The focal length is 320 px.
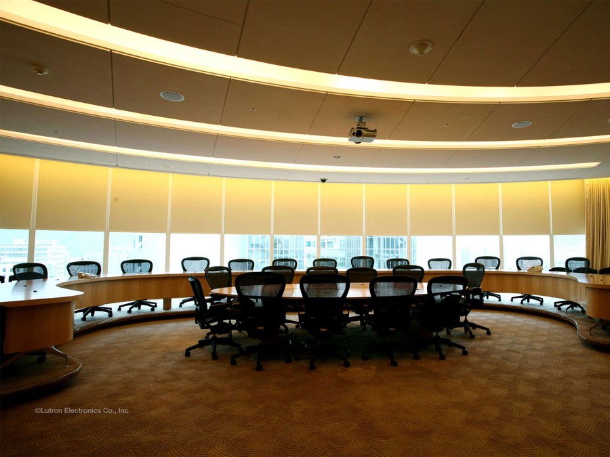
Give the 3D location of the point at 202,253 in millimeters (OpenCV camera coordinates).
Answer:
(-3020, 738, 9469)

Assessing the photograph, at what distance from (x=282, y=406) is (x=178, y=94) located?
4039 mm

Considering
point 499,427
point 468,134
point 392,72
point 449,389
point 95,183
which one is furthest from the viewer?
point 95,183

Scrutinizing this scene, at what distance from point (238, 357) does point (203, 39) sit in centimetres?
393

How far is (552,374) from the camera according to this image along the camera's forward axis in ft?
12.3

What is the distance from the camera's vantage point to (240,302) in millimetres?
4070

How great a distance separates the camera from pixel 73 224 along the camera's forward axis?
26.1 ft

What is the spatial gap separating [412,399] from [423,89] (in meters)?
4.13

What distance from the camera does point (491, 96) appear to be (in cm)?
482

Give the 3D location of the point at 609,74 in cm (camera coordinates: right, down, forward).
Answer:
(375, -190, 396)

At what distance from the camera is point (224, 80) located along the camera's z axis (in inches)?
163

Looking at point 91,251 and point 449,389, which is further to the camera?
point 91,251

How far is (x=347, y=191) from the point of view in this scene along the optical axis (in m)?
10.4

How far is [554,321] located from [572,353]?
238cm

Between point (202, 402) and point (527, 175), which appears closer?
point (202, 402)

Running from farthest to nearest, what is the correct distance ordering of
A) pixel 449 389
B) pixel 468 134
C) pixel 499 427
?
pixel 468 134 > pixel 449 389 > pixel 499 427

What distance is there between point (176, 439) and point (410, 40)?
4290 millimetres

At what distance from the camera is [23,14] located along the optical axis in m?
3.23

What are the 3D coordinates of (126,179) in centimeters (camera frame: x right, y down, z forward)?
(-477, -130, 860)

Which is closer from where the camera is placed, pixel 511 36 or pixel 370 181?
pixel 511 36

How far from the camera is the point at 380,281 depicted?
4113mm

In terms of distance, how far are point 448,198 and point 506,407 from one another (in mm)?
8419

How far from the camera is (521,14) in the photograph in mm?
3078
